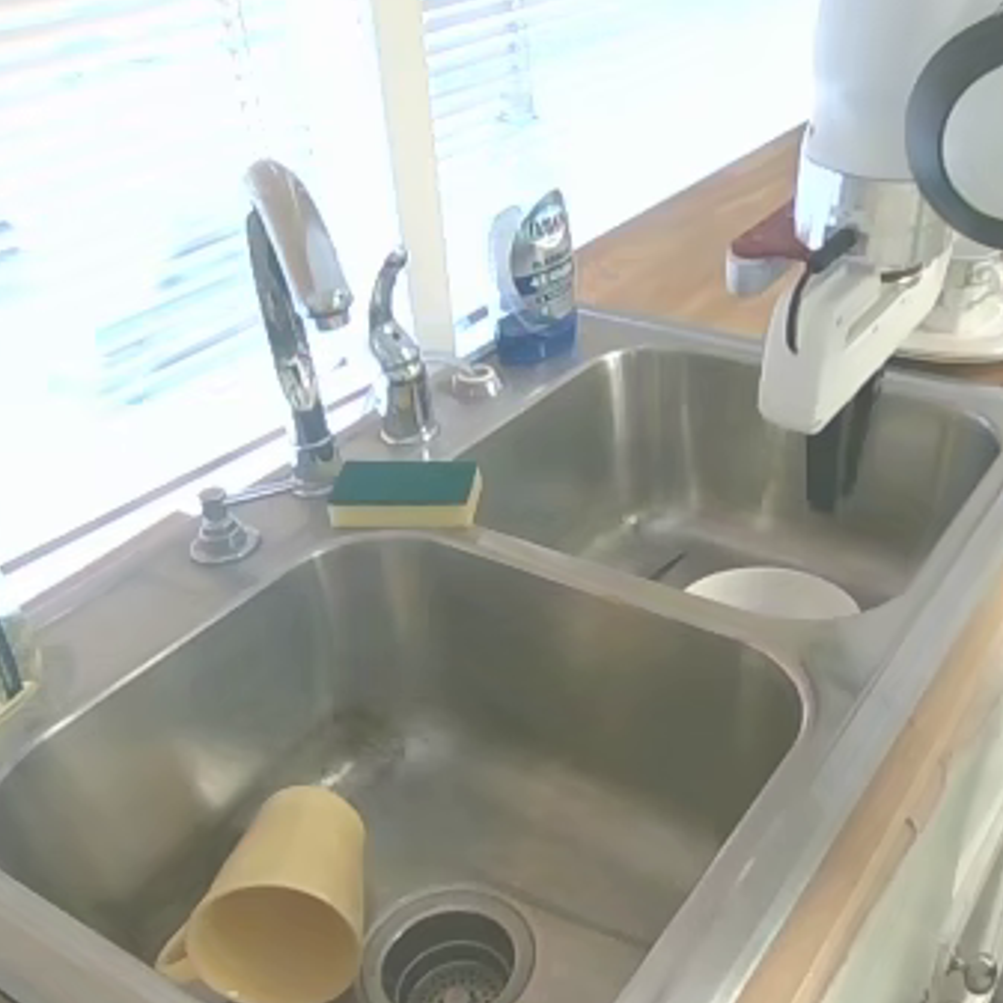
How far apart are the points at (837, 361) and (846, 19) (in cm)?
16.9
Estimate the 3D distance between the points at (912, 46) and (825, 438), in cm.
23.0
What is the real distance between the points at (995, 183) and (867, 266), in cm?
14.4
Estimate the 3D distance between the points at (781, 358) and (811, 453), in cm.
11.7
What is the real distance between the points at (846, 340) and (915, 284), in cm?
10.4
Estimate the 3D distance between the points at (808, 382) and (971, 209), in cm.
13.6
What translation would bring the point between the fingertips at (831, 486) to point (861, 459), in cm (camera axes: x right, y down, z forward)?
1.9, -1.7, -0.3
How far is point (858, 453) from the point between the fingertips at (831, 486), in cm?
2.7
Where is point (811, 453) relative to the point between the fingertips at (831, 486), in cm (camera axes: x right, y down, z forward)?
-2.0, -1.8, -4.0
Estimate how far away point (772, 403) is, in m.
0.639
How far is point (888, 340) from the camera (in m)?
0.704
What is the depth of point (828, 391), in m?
0.637
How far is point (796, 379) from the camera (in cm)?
62.4
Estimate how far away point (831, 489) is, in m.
0.739
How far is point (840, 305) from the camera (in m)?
0.610
